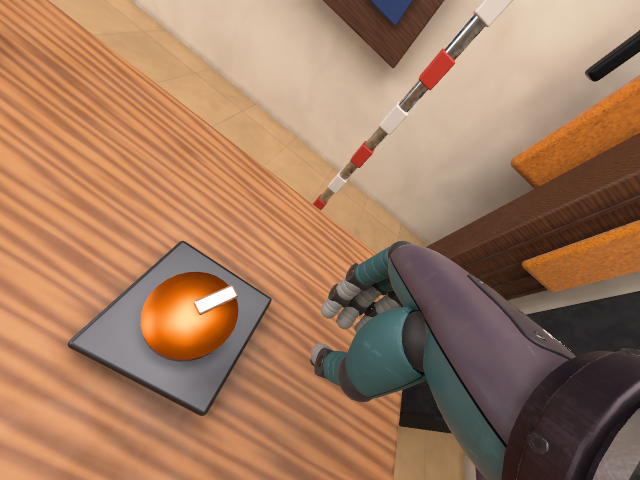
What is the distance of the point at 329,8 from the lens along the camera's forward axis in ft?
4.45

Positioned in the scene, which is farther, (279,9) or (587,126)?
(279,9)

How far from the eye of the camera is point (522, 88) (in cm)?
130.0

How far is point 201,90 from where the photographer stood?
5.346 ft

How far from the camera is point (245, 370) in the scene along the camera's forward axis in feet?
0.94

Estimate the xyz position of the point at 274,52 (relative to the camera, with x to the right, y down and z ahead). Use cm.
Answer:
(-31.1, -128.1, 160.1)

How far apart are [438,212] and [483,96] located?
0.85 meters

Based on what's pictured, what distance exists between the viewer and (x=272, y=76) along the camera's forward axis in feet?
5.60

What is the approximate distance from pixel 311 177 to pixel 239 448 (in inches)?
67.05

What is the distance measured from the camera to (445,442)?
129.9 centimetres

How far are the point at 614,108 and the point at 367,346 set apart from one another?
5.479ft

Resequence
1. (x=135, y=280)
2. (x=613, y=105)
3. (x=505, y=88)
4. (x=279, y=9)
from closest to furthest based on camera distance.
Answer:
(x=135, y=280) < (x=613, y=105) < (x=505, y=88) < (x=279, y=9)

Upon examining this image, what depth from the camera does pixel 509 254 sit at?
128.1 cm

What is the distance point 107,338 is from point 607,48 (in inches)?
81.02

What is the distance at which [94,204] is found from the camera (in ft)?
0.95

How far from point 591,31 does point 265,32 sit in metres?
1.73

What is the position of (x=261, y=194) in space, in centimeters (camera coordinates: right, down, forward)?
(-10.8, -8.4, 43.4)

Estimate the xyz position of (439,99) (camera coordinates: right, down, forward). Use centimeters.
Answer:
(74.5, -87.6, 146.0)

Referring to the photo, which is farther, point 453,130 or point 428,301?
point 453,130

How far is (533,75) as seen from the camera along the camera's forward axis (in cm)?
125.3

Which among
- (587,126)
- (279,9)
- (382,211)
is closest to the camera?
(587,126)

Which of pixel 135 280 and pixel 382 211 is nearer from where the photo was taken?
pixel 135 280

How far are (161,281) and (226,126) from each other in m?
1.62
